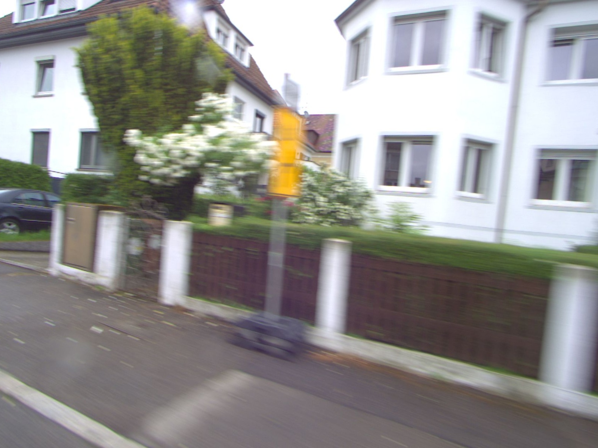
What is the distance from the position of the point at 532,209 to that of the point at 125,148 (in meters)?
10.1

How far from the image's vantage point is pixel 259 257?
4849 mm

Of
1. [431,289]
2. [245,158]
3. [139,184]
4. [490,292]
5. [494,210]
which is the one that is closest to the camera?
[490,292]

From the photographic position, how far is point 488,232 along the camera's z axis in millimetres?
10068

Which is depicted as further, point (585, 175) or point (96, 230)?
point (585, 175)

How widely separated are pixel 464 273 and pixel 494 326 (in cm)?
54

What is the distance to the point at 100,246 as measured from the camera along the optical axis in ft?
19.2

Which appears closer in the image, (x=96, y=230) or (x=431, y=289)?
(x=431, y=289)

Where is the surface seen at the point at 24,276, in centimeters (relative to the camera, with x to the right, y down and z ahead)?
(-491, 89, 638)

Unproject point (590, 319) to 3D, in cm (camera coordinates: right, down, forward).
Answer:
(252, 80, 328)

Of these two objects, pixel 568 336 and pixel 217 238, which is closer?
pixel 568 336

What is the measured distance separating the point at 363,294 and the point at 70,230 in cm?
511

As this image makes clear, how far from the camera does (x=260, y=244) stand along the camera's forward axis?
15.4 feet

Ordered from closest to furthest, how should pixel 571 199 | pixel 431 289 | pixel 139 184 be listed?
pixel 431 289 < pixel 139 184 < pixel 571 199

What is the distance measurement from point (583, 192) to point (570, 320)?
8.70 metres

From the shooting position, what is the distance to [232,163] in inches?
227

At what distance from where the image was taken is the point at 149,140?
593 centimetres

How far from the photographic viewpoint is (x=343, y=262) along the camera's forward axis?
4201 mm

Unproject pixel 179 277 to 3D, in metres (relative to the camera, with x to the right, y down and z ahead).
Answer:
(-1.70, 0.73, 5.15)

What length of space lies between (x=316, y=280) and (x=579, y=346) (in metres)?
2.55

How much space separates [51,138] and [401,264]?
626 inches

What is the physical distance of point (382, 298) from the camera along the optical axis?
160 inches

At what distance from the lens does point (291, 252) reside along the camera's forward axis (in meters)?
4.47
